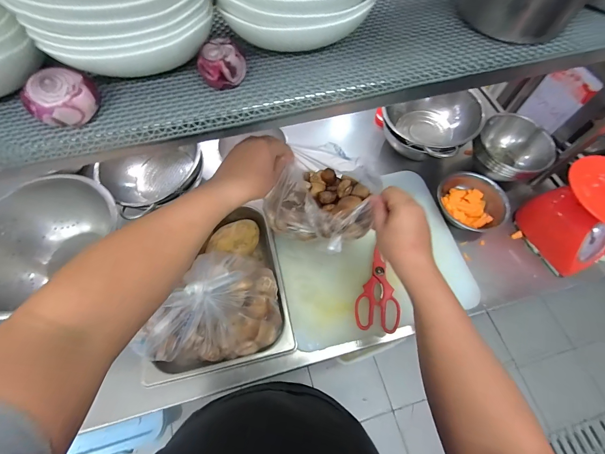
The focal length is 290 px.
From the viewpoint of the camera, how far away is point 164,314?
1.636 feet

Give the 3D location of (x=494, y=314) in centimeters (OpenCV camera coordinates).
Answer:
(109.2, 49.7, 164.9)

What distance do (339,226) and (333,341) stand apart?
26.6 cm

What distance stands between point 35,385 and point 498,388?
1.401ft

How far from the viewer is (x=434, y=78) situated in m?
0.298

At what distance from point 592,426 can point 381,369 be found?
3.693 feet

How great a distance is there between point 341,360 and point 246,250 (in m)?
0.625

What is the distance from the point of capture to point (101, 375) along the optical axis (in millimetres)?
277

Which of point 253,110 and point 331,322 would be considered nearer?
point 253,110

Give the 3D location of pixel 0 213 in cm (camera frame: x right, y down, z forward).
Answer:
(-63.8, -2.9, 61.2)

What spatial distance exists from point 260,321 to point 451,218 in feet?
1.601

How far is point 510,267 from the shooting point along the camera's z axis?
0.697 m

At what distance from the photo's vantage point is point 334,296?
64.2 centimetres

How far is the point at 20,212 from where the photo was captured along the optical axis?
0.638 m

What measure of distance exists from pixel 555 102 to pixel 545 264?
1355mm

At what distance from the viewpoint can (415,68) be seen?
0.999 feet

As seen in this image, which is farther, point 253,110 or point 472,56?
point 472,56

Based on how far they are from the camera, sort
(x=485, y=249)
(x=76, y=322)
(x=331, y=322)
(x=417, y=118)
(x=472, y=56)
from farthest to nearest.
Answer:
(x=417, y=118) > (x=485, y=249) > (x=331, y=322) > (x=472, y=56) > (x=76, y=322)

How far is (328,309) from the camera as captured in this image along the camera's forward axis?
24.85 inches

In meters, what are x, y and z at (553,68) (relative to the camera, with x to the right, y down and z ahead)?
(0.288, -0.182, 0.332)

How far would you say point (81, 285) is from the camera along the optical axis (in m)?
0.268

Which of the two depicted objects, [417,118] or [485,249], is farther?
[417,118]

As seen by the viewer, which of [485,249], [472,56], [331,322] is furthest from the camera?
[485,249]
